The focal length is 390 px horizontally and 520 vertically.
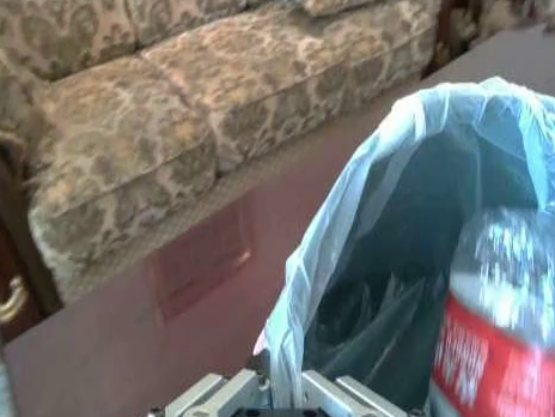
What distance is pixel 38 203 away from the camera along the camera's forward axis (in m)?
0.96

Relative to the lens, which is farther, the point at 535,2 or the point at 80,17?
the point at 535,2

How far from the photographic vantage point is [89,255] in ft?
3.35

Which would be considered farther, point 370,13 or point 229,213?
point 370,13

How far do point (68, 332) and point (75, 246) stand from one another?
44.5 centimetres

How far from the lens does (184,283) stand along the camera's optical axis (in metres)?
0.66

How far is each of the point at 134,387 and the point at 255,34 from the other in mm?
1200

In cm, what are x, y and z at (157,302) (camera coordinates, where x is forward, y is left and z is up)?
(63.8, 20.3, -11.8)

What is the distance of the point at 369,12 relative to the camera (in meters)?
1.62

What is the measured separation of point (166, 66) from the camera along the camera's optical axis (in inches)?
54.61

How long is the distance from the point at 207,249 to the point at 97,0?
3.479 feet

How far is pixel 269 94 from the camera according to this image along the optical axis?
125.4cm

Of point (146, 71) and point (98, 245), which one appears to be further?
point (146, 71)

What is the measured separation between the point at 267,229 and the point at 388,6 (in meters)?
1.22

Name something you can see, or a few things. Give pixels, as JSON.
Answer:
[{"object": "clear bottle", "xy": [505, 362]}]

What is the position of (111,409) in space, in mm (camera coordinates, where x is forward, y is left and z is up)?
(517, 231, -209)

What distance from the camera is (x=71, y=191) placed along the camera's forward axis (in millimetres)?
978

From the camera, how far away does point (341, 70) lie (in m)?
1.42
